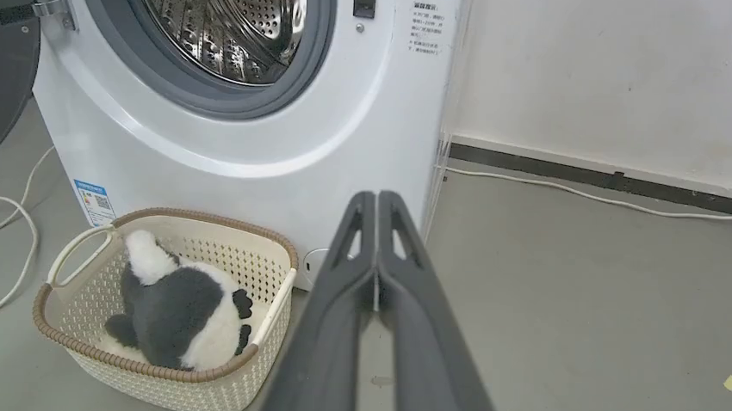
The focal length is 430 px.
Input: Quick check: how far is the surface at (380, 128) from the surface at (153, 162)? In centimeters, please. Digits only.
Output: 36.2
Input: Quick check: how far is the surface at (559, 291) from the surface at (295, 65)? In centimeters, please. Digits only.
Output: 60.1
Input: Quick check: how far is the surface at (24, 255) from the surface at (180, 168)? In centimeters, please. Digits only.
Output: 41.1
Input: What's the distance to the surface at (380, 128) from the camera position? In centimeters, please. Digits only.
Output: 46.5
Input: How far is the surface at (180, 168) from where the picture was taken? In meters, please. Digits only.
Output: 0.604
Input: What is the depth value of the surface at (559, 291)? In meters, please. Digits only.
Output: 0.760
